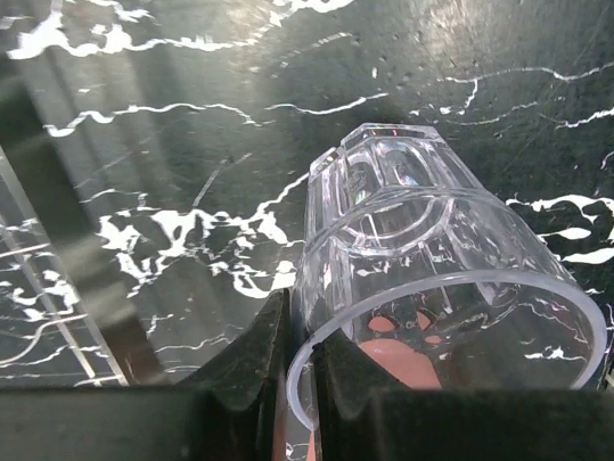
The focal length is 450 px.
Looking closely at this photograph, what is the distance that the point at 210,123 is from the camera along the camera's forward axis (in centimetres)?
20.9

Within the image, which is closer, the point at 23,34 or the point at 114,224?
the point at 23,34

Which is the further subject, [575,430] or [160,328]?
[160,328]

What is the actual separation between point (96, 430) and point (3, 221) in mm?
252

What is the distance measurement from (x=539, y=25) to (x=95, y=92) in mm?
194

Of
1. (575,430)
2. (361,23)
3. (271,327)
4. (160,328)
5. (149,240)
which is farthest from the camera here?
(160,328)

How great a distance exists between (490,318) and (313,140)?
0.111 meters

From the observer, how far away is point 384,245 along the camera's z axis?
0.390 ft

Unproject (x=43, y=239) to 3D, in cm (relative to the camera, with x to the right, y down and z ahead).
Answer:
(-14.2, 0.5, 24.0)

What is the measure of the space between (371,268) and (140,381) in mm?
230

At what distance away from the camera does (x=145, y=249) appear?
0.788 feet

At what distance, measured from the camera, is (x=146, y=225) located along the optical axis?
23.4 cm

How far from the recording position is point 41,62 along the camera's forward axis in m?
0.199

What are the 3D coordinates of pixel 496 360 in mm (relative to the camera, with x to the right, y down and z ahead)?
(62, 42, 143)

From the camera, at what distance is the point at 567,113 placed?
0.201 meters

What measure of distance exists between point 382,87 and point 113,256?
16.5 cm

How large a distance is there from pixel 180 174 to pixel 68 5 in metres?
0.083

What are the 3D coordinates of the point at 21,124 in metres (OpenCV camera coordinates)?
(-0.136, -0.050, 0.212)

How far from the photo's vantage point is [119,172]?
22.1 cm

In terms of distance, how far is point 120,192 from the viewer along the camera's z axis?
0.741 ft

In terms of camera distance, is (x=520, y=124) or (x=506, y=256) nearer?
(x=506, y=256)

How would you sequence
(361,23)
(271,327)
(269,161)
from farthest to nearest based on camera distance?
1. (269,161)
2. (361,23)
3. (271,327)

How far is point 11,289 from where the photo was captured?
0.837 ft
